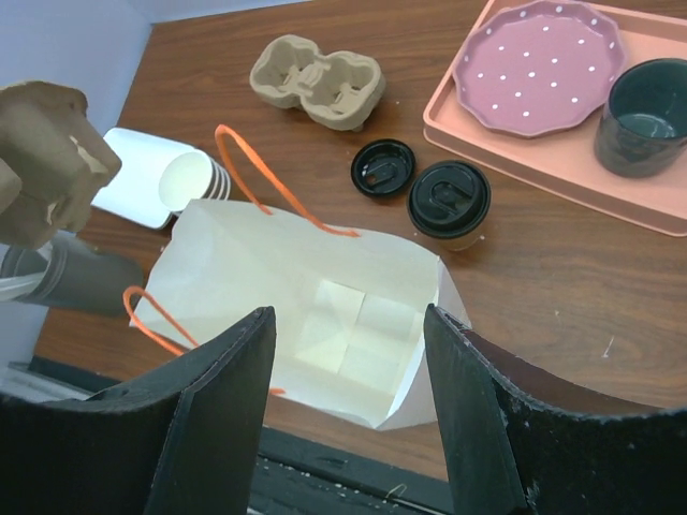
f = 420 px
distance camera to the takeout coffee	44.0 cm
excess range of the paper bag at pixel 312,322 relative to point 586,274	9.6 cm
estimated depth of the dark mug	44.2 cm
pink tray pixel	558,162
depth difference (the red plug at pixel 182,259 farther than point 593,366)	Red plug not visible
